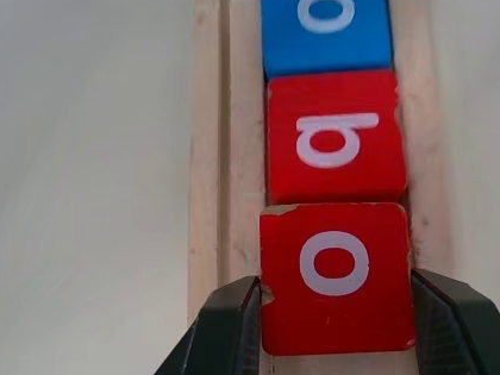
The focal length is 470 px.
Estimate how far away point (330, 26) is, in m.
0.114
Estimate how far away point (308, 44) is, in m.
0.113
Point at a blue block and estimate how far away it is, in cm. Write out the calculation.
Pixel: (325, 23)
Edges: (261, 23), (387, 12)
Span in the image = sqrt((387 - 261)^2 + (23 - 12)^2) = 126 px
True span ≈ 3.1 cm
Distance from the camera = focal length * true span / span in the image = 470 * 3.1 / 126 = 11.6 cm
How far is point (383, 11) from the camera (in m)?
0.114
